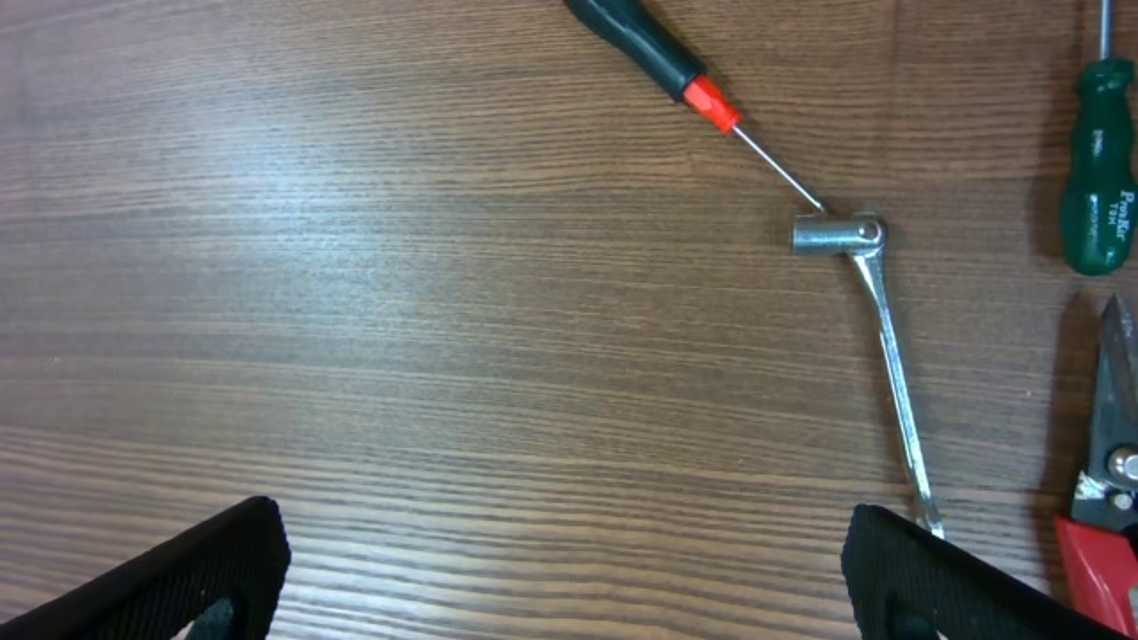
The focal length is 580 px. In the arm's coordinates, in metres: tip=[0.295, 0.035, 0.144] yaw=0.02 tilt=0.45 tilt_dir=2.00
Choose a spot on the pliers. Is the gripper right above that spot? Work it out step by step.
Pliers: pixel (1096, 532)
Where the gripper would land: (633, 391)
Error right in the image: about 0.166 m
Error up in the image: about -0.042 m
Image right, in the arm's axes = (cos(yaw), sin(yaw)) = (cos(0.02), sin(0.02)) = (1.000, 0.020)
Image up, in the arm's axes = (-sin(yaw), cos(yaw)) = (-0.020, 1.000)
Move = error right * image right + error up * image up = 0.166 * (1.000, 0.020) + (-0.042) * (-0.020, 1.000) = (0.167, -0.039) m
New position = tip + move = (0.295, 0.035) + (0.167, -0.039) = (0.462, -0.004) m
Distance to move = sqrt(0.167^2 + (-0.039)^2) = 0.171 m
Lined up (within 0.02 m)? 0.171 >= 0.02, so no
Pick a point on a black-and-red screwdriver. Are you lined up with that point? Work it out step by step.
Black-and-red screwdriver: pixel (669, 56)
Where the gripper would land: (633, 391)
Error right in the image: about 0.015 m
Error up in the image: about 0.136 m
Image right, in the arm's axes = (cos(yaw), sin(yaw)) = (cos(0.02), sin(0.02)) = (1.000, 0.020)
Image up, in the arm's axes = (-sin(yaw), cos(yaw)) = (-0.020, 1.000)
Move = error right * image right + error up * image up = 0.015 * (1.000, 0.020) + 0.136 * (-0.020, 1.000) = (0.012, 0.136) m
New position = tip + move = (0.295, 0.035) + (0.012, 0.136) = (0.307, 0.171) m
Distance to move = sqrt(0.012^2 + 0.136^2) = 0.137 m
Lined up (within 0.02 m)? 0.137 >= 0.02, so no
